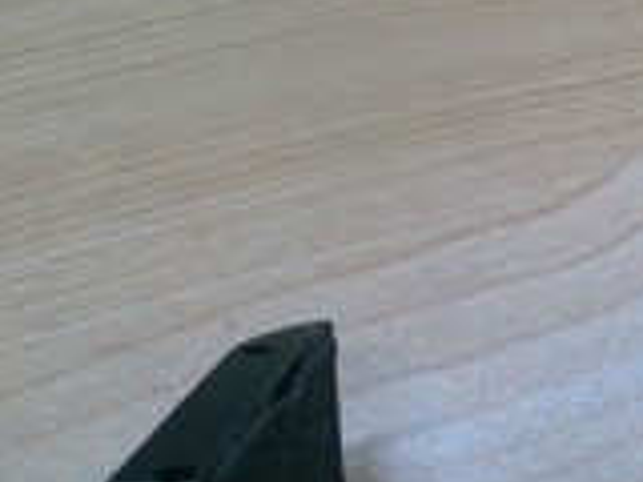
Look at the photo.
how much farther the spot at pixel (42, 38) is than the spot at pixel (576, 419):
60 millimeters
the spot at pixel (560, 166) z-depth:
132 millimeters
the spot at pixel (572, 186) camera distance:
129 millimeters
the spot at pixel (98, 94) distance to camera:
157 millimeters
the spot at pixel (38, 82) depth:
161 millimeters
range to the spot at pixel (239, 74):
155 millimeters
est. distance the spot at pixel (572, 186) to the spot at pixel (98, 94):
79 millimeters
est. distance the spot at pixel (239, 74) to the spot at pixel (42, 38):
36 millimeters
